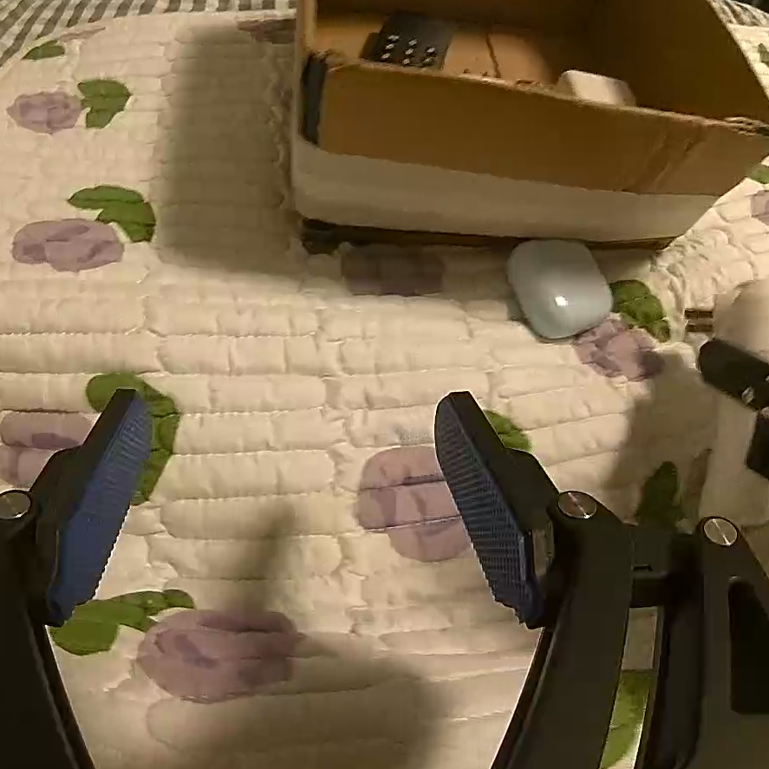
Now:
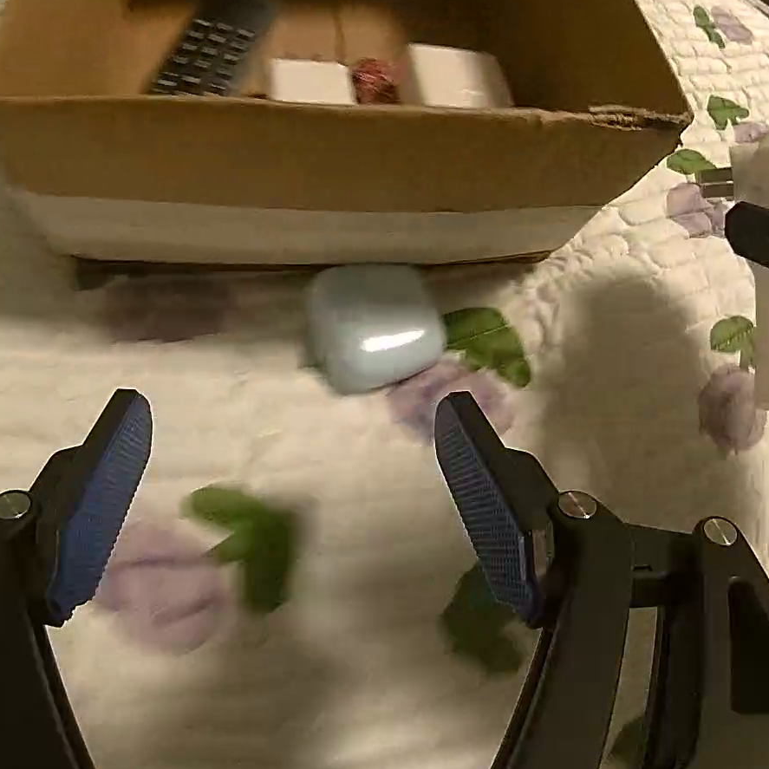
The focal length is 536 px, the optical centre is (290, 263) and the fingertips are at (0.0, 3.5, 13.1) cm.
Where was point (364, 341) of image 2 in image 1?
[558, 299]
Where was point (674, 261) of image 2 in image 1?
[761, 250]
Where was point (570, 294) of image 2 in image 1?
[692, 271]
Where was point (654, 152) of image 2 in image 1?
[754, 157]
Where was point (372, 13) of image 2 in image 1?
[516, 42]
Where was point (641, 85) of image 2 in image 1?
[739, 104]
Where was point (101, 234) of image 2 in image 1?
[353, 197]
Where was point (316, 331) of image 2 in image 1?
[521, 290]
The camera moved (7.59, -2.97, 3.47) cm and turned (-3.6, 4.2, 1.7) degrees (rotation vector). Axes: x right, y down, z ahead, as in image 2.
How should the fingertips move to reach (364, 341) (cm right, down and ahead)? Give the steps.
In image 1: (558, 299)
Lens distortion: too large to triangulate
Depth by eye ≈ 18.3 cm
Right of the camera = (x - centre x) · depth / focal length = (364 - 290) · 18.3 / 536 = 2.5 cm
Down from the camera = (y - centre y) · depth / focal length = (341 - 263) · 18.3 / 536 = 2.7 cm
Offset = (right, down, depth) - fingertips = (2.5, 2.7, 18.3) - (0.0, 3.5, 13.1) = (2.5, -0.8, 5.2) cm
Between the fingers? no
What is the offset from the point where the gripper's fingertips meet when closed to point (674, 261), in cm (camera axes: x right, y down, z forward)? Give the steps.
In image 1: (761, 250)
Lens distortion: too large to triangulate
Depth by eye ≈ 20.7 cm
Right of the camera ≈ 18.3 cm
Down from the camera ≈ -0.1 cm
Offset = (right, down, depth) - fingertips = (18.3, -0.1, 20.7) - (0.0, 3.5, 13.1) = (18.3, -3.6, 7.6) cm
Between the fingers? no
